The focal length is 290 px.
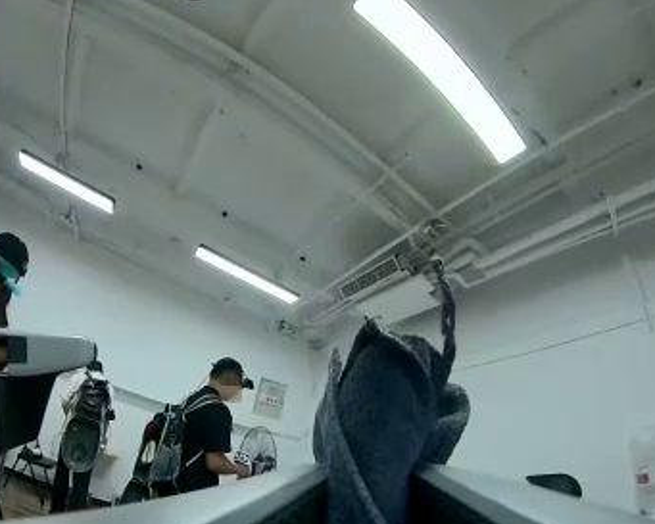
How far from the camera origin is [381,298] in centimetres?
301.9

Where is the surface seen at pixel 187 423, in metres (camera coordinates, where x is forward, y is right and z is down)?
(1.377, -0.795, 0.836)

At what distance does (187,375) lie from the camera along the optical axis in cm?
354.0

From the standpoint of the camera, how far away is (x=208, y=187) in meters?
3.087

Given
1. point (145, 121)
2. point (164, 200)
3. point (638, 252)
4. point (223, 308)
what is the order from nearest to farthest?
point (638, 252) → point (145, 121) → point (164, 200) → point (223, 308)

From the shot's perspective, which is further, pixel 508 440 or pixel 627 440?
pixel 508 440

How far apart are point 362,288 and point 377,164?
4.141ft

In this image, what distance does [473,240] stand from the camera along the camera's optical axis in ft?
7.715

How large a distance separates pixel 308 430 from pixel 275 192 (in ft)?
11.230

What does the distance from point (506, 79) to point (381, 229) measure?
1.818 metres

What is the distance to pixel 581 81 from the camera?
162.5cm

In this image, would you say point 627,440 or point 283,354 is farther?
point 283,354

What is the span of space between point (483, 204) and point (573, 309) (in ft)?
4.276

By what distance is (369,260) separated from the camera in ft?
8.833

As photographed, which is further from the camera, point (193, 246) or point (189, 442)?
point (193, 246)

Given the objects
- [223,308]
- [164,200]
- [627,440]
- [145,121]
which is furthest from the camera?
[223,308]

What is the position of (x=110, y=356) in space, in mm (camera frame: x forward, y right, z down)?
(3130, -2729, 1029)

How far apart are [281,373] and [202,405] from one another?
3.023 m

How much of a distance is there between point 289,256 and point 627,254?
345.2cm

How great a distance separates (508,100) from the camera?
1.937m

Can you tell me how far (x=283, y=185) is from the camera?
2.932 metres

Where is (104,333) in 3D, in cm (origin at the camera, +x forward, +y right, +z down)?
(321.6, -283.2, 76.1)

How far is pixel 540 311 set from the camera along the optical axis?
2.029 m
